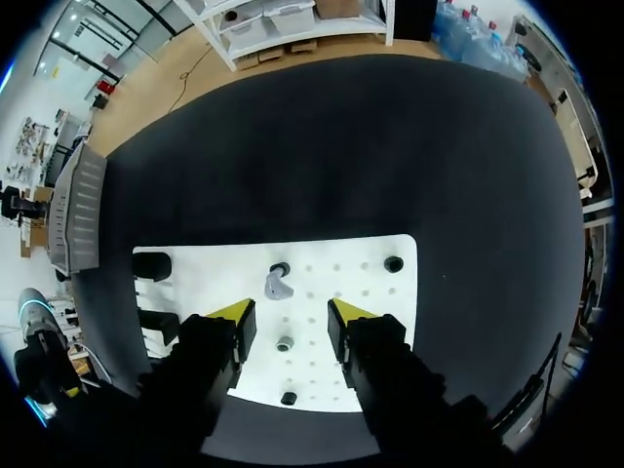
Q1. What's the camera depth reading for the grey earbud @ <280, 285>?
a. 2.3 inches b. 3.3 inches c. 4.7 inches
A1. c

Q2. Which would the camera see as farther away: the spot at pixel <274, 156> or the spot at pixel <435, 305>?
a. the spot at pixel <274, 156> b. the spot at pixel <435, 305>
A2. a

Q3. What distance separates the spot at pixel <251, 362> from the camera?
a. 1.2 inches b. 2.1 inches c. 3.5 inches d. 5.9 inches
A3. d

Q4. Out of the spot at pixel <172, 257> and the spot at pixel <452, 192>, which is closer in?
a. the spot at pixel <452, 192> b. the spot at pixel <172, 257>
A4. a

